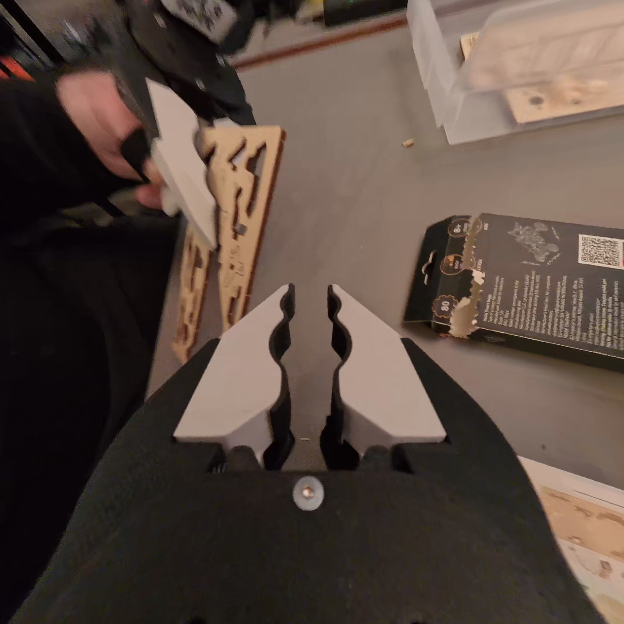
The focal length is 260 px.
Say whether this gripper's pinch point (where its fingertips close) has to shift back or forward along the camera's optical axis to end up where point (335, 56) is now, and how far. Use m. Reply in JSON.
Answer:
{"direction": "forward", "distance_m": 0.209}

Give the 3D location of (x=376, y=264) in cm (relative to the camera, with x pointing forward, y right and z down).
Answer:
(23.9, 5.9, -4.4)

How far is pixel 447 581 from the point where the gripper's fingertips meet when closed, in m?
0.127

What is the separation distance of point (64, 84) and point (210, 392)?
275mm

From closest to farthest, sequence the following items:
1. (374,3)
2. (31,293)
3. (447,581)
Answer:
(447,581), (31,293), (374,3)

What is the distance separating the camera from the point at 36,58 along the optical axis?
221.3cm

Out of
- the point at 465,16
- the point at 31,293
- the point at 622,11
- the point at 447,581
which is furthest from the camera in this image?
the point at 465,16

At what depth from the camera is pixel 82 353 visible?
23.5 cm

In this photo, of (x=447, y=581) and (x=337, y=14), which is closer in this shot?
(x=447, y=581)

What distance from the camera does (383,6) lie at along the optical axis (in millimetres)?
361

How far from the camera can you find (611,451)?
0.526 ft

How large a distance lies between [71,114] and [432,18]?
0.350 metres

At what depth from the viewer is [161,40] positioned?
0.165m

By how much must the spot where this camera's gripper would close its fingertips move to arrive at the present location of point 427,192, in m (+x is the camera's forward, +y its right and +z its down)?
(0.102, 0.112, -0.101)

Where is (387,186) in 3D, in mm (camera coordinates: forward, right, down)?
(268, 78, -129)

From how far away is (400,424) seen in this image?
0.216 feet

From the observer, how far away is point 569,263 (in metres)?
0.177

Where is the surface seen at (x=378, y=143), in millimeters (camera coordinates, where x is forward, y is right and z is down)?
(291, 74, -187)

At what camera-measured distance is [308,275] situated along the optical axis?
0.248m

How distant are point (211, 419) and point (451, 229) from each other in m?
0.216

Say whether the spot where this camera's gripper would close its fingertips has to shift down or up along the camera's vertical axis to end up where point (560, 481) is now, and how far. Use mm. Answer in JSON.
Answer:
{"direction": "down", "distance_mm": 109}

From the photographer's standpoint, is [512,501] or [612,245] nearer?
[512,501]

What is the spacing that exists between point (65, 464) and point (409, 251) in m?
0.330

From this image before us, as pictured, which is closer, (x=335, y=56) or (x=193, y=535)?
(x=193, y=535)

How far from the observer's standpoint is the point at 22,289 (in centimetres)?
23.9

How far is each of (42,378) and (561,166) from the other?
1.556 ft

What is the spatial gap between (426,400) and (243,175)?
13.7cm
